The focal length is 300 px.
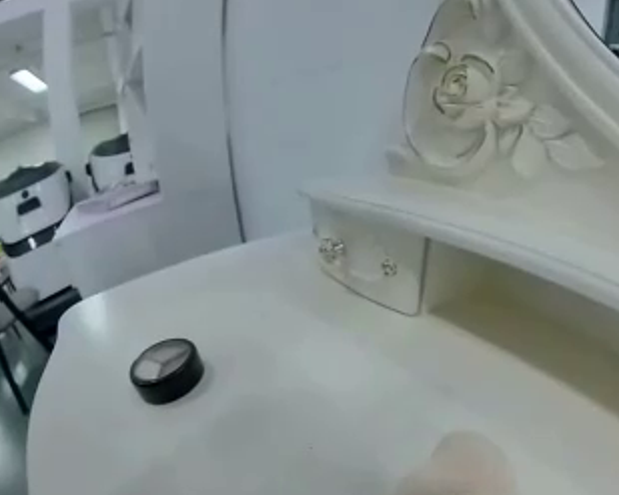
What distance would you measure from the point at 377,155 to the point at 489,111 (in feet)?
0.73

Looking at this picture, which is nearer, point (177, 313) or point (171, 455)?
point (171, 455)

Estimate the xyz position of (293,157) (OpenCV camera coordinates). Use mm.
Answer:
(-40, -203, 736)

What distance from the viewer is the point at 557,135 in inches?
7.93

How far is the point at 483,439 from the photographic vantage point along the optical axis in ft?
0.39

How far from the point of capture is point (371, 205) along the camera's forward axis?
23.3cm

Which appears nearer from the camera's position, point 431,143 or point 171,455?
point 171,455

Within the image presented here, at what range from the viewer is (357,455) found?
127mm

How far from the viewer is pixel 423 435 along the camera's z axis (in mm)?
130

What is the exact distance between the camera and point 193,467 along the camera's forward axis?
0.14m

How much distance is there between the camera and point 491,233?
15.9 cm

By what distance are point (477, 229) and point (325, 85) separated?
49.2 cm

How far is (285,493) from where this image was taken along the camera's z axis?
0.375 ft

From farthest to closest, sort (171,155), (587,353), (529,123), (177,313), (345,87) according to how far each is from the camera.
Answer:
1. (171,155)
2. (345,87)
3. (177,313)
4. (529,123)
5. (587,353)

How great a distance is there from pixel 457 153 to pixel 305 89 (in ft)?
1.41

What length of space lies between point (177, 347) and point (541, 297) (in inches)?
11.92

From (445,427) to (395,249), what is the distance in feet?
0.46

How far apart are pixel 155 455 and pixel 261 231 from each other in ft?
3.05

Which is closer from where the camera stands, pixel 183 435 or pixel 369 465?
pixel 369 465

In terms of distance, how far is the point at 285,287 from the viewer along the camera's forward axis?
0.32 m

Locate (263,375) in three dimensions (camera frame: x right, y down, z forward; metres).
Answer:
(-0.034, 0.083, 0.197)

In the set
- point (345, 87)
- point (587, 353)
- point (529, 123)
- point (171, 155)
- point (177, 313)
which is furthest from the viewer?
point (171, 155)

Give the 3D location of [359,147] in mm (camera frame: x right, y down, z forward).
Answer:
(74, -164, 509)
